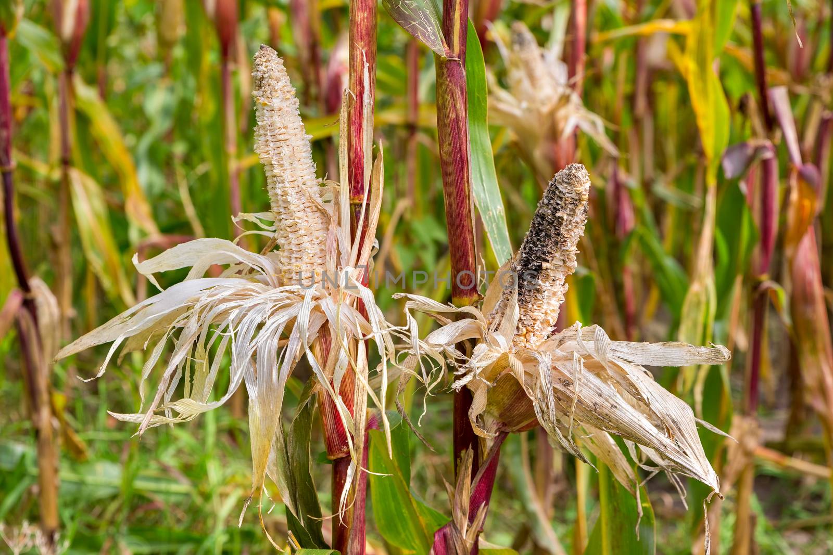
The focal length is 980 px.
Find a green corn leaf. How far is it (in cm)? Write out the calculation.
Pixel: (484, 152)
Endpoints: (469, 21), (499, 263)
Apparent span = sqrt((499 - 469)**2 + (263 - 21)**2) = 244 px
Real span ~ 19.3 cm
Distance = focal length * real span / apparent span = 980 * 19.3 / 244 = 77.5 cm
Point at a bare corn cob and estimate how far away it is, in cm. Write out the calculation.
Pixel: (288, 171)
Endpoints: (265, 45), (308, 281)
Apparent span = sqrt((308 - 265)**2 + (281 - 45)**2) = 240 px
Real span ~ 16.4 cm
Distance = focal length * real span / apparent span = 980 * 16.4 / 240 = 67.0 cm
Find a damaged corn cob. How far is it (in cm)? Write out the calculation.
Pixel: (263, 305)
Endpoints: (247, 502), (280, 59)
Apparent span = sqrt((280 - 247)**2 + (502 - 59)**2) = 444 px
Real span ~ 30.5 cm
Distance = focal length * real span / apparent span = 980 * 30.5 / 444 = 67.3 cm
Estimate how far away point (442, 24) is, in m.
0.67
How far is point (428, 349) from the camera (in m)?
0.64
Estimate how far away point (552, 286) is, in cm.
66.8
